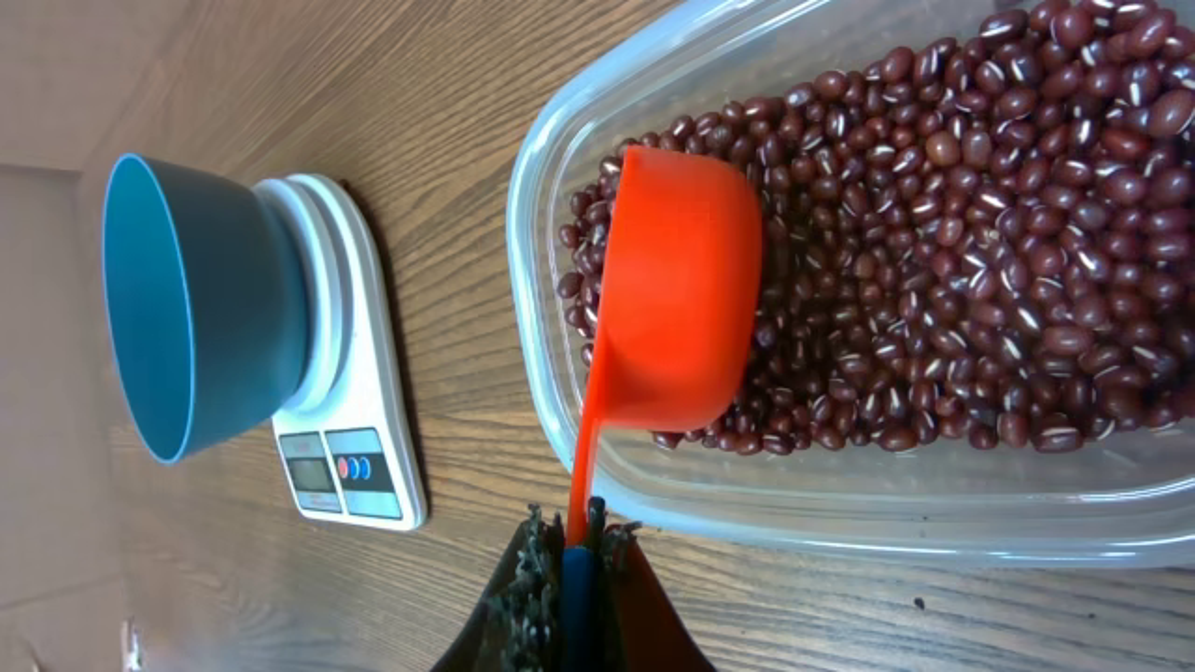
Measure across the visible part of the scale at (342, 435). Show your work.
Actual size ≈ 21.3 cm
Opposite edges: (294, 176), (361, 524)
Size in pixels = √((361 − 294)² + (524 − 176)²) = 354 px
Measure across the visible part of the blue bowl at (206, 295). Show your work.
Actual size ≈ 13.8 cm
Opposite edges: (192, 170), (222, 439)
Size in pixels = √((222 − 192)² + (439 − 170)²) = 271 px
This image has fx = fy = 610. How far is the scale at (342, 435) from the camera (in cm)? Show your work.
Distance from the camera = focal length × actual size / size in pixels = 610 × 21.3 / 354 = 36.7 cm
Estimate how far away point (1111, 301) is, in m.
0.12
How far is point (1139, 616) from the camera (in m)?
0.15
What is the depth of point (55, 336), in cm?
89.4
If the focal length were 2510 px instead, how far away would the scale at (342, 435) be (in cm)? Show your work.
Distance from the camera = focal length × actual size / size in pixels = 2510 × 21.3 / 354 = 151.0 cm
